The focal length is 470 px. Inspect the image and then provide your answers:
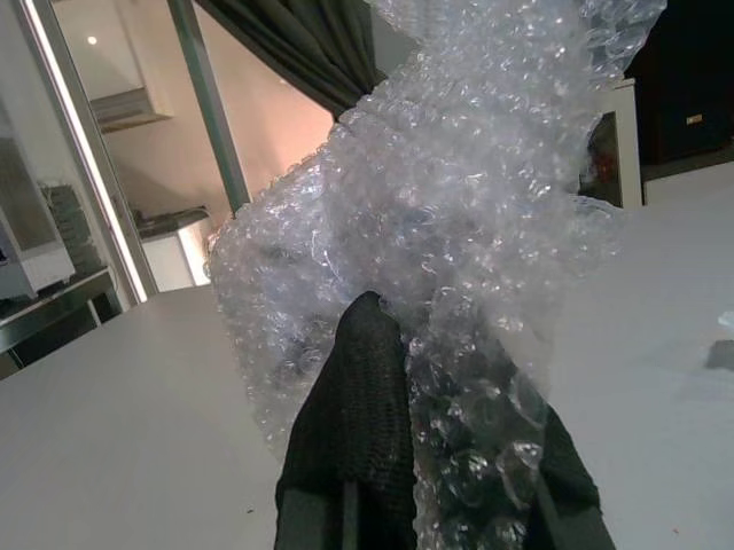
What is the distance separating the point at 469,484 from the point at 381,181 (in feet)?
0.216

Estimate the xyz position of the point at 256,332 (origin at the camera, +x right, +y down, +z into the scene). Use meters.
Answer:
(-0.033, 0.017, 0.131)

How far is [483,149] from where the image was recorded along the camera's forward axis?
0.096 meters

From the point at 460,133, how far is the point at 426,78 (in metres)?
0.024

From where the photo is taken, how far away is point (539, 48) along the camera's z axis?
0.101 m

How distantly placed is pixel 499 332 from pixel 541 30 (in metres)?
0.071

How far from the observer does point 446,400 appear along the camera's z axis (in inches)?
2.86

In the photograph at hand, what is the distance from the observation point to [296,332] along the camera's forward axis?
0.124 metres

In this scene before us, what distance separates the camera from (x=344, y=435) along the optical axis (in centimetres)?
6.3

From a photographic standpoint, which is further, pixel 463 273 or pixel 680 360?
pixel 680 360

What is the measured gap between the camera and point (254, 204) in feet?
0.457

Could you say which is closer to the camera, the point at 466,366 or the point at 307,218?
the point at 466,366

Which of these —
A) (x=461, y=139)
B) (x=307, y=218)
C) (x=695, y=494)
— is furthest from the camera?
(x=695, y=494)

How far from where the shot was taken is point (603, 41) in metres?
0.100

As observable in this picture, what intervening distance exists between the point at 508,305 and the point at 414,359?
19mm

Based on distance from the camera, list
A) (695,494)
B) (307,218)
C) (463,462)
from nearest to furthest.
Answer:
(463,462)
(307,218)
(695,494)

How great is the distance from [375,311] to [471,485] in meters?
0.035

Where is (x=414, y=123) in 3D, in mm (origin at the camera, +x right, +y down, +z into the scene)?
(10, -35, 110)

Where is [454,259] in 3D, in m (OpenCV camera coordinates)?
(0.015, -0.002, 0.085)

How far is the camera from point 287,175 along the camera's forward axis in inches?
5.55

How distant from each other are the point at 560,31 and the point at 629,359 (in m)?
0.253

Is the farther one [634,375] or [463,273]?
[634,375]

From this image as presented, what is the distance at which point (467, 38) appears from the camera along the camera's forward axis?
110 mm
